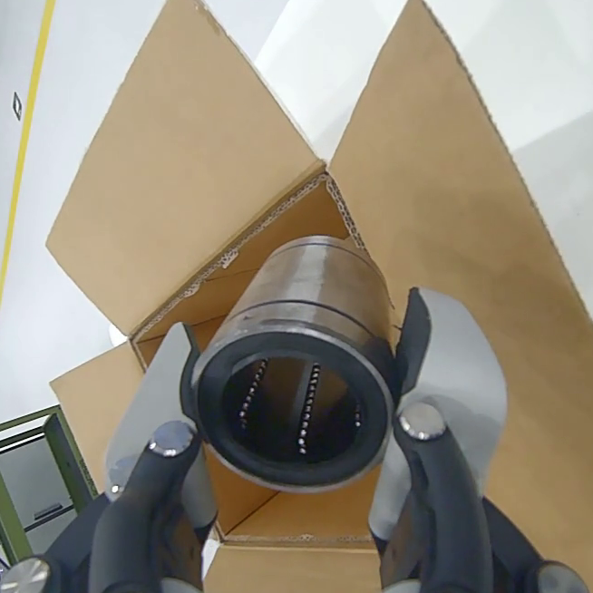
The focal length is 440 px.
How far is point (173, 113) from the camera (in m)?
0.263
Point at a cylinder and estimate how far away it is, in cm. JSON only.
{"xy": [296, 391], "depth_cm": 11.7}
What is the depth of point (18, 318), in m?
2.965
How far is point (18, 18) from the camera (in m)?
2.097
